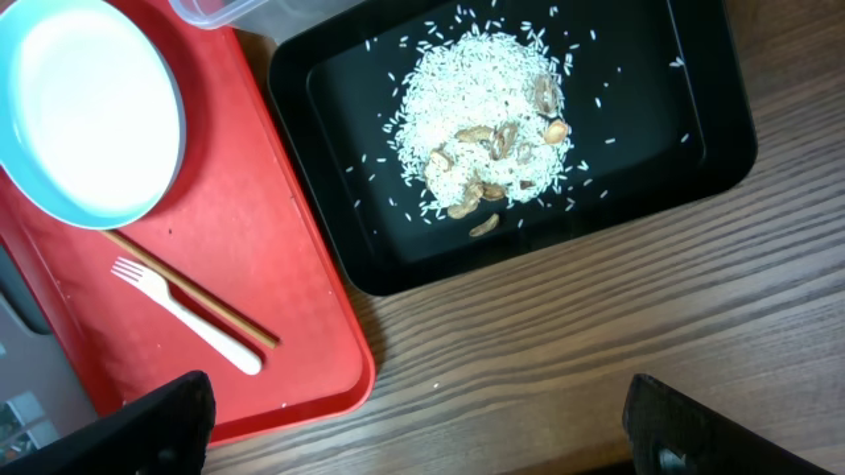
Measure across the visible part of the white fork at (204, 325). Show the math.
True span ≈ 16.4 cm
Edge pixels: (117, 259), (260, 368)
Span in pixels = √((260 − 117)² + (368 − 259)²) = 180 px
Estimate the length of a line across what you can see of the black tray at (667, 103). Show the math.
True span ≈ 27.5 cm
Edge pixels: (298, 171), (731, 43)
Span in pixels = √((731 − 298)² + (171 − 43)²) = 452 px
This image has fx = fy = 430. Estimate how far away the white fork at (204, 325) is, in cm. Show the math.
Distance from the camera = focal length × true span / span in pixels = 430 × 16.4 / 180 = 39.2 cm
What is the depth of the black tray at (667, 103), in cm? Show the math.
Distance from the camera = focal length × true span / span in pixels = 430 × 27.5 / 452 = 26.2 cm
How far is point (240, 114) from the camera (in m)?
0.34
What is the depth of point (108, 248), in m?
0.39
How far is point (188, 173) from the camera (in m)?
0.36
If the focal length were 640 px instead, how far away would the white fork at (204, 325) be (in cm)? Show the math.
Distance from the camera = focal length × true span / span in pixels = 640 × 16.4 / 180 = 58.3 cm
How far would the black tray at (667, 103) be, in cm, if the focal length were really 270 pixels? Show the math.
Distance from the camera = focal length × true span / span in pixels = 270 × 27.5 / 452 = 16.4 cm
